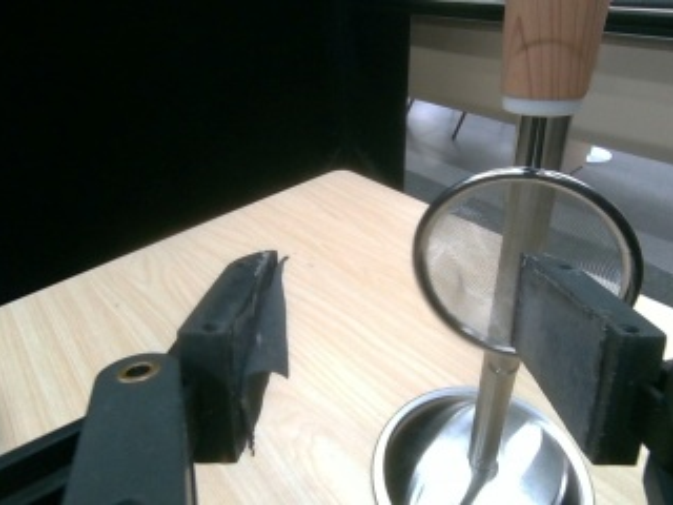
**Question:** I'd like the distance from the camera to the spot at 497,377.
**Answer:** The camera is 24.7 centimeters from the spot at 497,377.

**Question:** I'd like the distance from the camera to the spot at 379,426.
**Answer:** The camera is 34.9 centimeters from the spot at 379,426.

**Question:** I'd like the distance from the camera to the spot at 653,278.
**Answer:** The camera is 155.4 centimeters from the spot at 653,278.

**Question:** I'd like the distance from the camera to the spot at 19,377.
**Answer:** The camera is 42.3 centimeters from the spot at 19,377.

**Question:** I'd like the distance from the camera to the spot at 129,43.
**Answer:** The camera is 94.7 centimeters from the spot at 129,43.

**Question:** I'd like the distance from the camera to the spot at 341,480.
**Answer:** The camera is 31.6 centimeters from the spot at 341,480.

